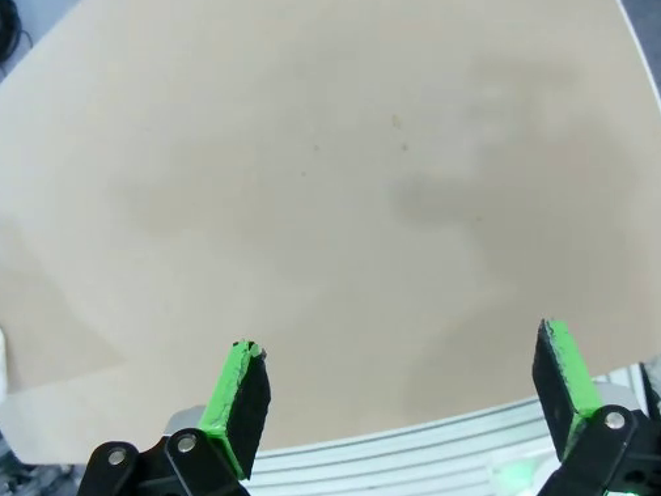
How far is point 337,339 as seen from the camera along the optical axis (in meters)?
0.461

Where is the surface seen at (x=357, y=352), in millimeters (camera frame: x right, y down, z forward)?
(26, 103, 457)

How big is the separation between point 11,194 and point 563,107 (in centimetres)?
68.7

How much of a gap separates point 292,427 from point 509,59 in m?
0.433

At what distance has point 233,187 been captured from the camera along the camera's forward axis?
0.464 metres

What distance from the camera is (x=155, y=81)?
0.471m

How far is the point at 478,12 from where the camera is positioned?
379 mm

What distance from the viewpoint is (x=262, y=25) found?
431mm

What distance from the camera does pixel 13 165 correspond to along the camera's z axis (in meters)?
0.547

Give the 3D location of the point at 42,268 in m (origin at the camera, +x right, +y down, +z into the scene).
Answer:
(-0.391, 0.030, 0.557)

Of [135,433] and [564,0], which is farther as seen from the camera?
[135,433]

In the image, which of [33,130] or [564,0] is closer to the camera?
[564,0]

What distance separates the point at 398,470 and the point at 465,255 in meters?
0.374

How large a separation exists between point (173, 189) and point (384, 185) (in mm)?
225

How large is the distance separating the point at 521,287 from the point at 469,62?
21.2 cm

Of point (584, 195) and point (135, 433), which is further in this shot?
point (135, 433)

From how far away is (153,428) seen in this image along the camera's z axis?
1.787 ft

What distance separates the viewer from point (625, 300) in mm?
384

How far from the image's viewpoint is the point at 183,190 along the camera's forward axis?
0.479 metres

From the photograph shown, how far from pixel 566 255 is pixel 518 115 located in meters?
0.135

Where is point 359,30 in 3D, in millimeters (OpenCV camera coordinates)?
(25, -204, 409)
